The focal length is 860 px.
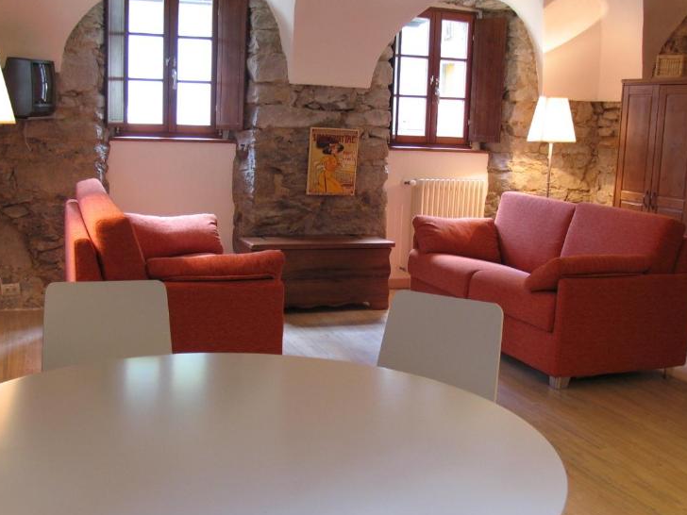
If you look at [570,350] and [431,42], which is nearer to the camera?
[570,350]

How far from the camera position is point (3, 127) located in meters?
6.03

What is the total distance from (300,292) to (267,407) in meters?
4.43

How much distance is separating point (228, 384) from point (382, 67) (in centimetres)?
527

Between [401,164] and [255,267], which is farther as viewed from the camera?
[401,164]

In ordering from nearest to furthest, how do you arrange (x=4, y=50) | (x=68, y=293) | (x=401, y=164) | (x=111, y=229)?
(x=68, y=293) < (x=111, y=229) < (x=4, y=50) < (x=401, y=164)

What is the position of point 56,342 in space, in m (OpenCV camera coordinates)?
(-0.85, 0.25, 2.53)

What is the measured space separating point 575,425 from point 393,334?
6.13 feet

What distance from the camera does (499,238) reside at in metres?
6.18

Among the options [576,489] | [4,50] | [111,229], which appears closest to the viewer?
[576,489]

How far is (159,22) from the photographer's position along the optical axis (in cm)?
662

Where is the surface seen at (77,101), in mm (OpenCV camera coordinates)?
(-1902, -1116, 6219)

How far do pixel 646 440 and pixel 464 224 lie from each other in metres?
2.51

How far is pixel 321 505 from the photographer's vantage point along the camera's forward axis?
55.0 inches

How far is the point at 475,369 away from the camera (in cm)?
248

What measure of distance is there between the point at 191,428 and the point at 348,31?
16.7 ft

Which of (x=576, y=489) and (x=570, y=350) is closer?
(x=576, y=489)

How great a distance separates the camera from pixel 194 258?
445 centimetres

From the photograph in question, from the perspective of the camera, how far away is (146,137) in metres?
6.64

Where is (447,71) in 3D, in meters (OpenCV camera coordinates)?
(0.91, -1.63, 7.63)

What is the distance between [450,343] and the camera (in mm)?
2540

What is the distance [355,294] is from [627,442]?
2887mm

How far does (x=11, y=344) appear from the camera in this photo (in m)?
5.19
